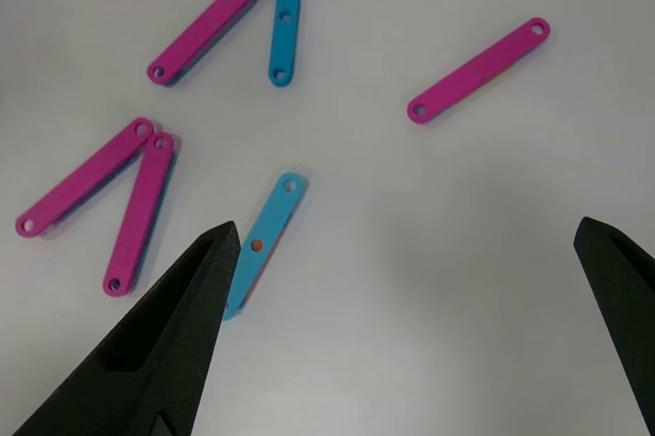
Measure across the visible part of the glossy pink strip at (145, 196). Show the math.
True size ≈ 12.8 cm
Opposite edges: (114, 296), (166, 133)
Apparent size = √((166 - 114)² + (296 - 133)²) = 171 px
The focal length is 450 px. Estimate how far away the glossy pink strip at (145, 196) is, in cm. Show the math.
Distance = focal length · true size / apparent size = 450 · 12.8 / 171 = 33.7 cm
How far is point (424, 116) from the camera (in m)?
0.333
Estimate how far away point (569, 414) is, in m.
0.310
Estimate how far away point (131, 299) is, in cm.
33.9
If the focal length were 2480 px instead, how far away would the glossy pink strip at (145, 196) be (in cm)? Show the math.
Distance = focal length · true size / apparent size = 2480 · 12.8 / 171 = 185.6 cm
